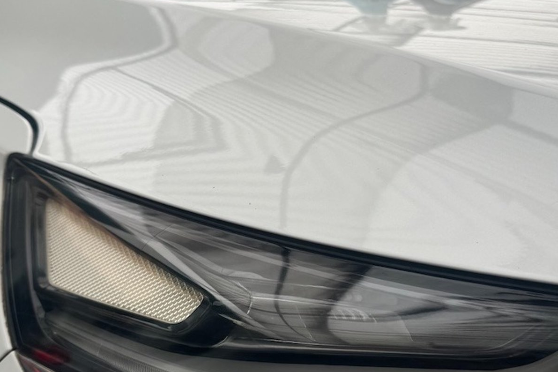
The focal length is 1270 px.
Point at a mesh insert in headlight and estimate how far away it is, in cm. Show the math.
Pixel: (110, 270)
Endpoints: (45, 231), (190, 314)
Apparent span = √((190 - 45)² + (314 - 231)²) = 167 px
Real span ≈ 11.0 cm
Depth = focal length × real span / apparent span = 1270 × 11.0 / 167 = 83.7 cm
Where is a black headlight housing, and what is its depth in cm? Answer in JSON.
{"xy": [363, 338], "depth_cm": 76.1}
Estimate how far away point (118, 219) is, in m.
0.821
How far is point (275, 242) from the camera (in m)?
0.771
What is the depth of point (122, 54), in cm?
93.8
